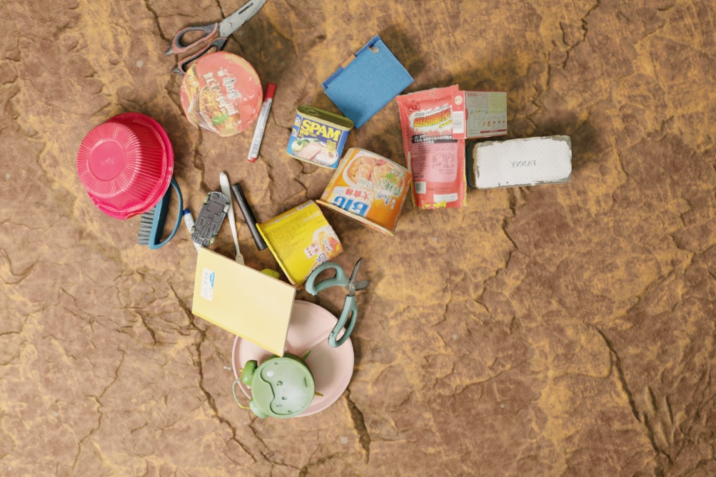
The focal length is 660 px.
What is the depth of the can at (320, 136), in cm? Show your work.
Edge pixels: (291, 129), (344, 145)
Real span across the line of sight ~ 9.7 cm
Span in pixels = sqrt((344 - 291)**2 + (145 - 129)**2) = 55 px
Distance = focal length * real span / span in pixels = 660 * 9.7 / 55 = 116.4 cm
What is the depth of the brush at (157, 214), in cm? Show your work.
Edge pixels: (180, 190), (138, 244)
Real span across the line of sight ~ 12.4 cm
Span in pixels = sqrt((180 - 138)**2 + (244 - 190)**2) = 68 px
Distance = focal length * real span / span in pixels = 660 * 12.4 / 68 = 120.4 cm
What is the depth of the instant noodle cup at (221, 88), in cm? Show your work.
Edge pixels: (221, 51), (221, 136)
Real span across the line of sight ~ 14.8 cm
Span in pixels = 136 - 51 = 85 px
Distance = focal length * real span / span in pixels = 660 * 14.8 / 85 = 114.9 cm
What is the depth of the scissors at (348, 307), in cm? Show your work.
Edge pixels: (335, 262), (335, 347)
Real span across the line of sight ~ 15.1 cm
Span in pixels = 347 - 262 = 85 px
Distance = focal length * real span / span in pixels = 660 * 15.1 / 85 = 117.2 cm
